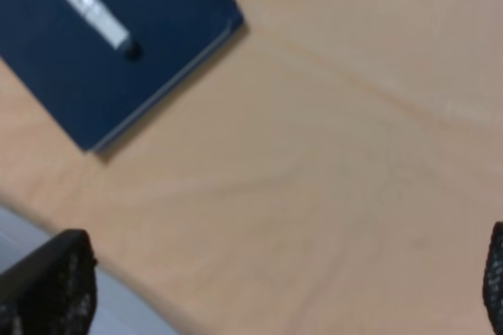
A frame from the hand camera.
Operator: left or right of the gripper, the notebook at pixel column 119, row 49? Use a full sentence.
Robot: Measured against the claw, the notebook at pixel column 119, row 49 lies left.
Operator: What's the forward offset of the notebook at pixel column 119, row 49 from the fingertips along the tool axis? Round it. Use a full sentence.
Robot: In the gripper's forward direction, the gap from the tips to the notebook at pixel column 119, row 49 measures 27 centimeters.
